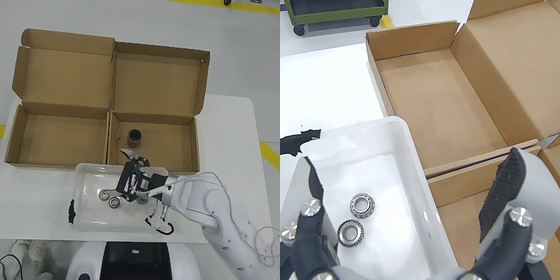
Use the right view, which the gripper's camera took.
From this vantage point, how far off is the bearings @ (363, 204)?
Close to 31.1 cm.
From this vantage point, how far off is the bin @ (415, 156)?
Close to 25.7 cm.
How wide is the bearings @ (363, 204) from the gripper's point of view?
Roughly 3.6 cm.
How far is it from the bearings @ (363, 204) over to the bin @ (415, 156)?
12.2 cm
